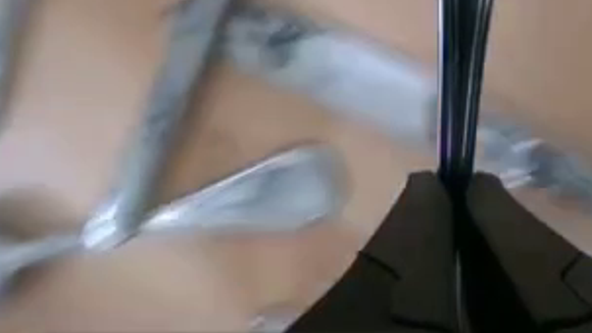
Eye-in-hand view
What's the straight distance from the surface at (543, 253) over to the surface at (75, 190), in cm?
19.2 centimeters.
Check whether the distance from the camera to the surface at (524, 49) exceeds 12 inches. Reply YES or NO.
NO.
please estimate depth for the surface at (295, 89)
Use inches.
7.2 inches.
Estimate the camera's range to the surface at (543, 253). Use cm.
7.3 centimeters.
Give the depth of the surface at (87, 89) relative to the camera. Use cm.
22.0 centimeters.
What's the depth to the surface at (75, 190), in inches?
9.2 inches.
